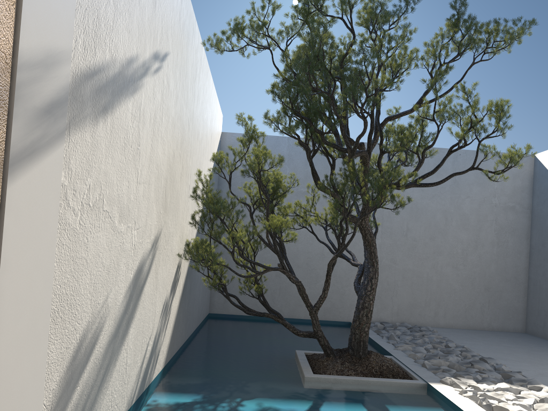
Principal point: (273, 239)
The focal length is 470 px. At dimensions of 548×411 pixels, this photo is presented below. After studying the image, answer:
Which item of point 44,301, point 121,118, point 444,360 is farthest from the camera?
point 444,360

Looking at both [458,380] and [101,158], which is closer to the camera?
[101,158]

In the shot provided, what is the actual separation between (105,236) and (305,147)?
2324mm

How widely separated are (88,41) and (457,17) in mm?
3142

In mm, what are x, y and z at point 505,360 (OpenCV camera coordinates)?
(2432, 1272, 4973)

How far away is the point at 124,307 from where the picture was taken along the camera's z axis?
8.35 feet

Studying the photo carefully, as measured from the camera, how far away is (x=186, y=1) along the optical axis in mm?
3710

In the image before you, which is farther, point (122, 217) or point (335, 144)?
point (335, 144)

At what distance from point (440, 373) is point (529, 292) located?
393cm

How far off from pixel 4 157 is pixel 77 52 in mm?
612

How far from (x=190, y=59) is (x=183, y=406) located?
9.28ft

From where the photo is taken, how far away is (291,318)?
716cm

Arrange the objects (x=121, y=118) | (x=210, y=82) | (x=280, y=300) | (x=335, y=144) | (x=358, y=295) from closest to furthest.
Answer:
(x=121, y=118) → (x=335, y=144) → (x=358, y=295) → (x=210, y=82) → (x=280, y=300)

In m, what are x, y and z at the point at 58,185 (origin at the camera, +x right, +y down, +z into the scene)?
(-0.74, -0.19, 1.62)

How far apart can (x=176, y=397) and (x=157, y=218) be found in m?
1.22

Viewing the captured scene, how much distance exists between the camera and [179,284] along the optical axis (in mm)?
4249

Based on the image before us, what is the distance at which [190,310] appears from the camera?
5.13m

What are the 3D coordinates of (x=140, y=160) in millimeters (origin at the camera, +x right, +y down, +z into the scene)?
(-753, -449, 2671)

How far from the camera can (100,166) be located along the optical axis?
2031 mm

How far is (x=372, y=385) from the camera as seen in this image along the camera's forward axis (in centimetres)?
384

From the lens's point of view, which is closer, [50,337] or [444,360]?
[50,337]

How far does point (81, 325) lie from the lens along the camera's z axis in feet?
6.35

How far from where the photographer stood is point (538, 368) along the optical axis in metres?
4.71
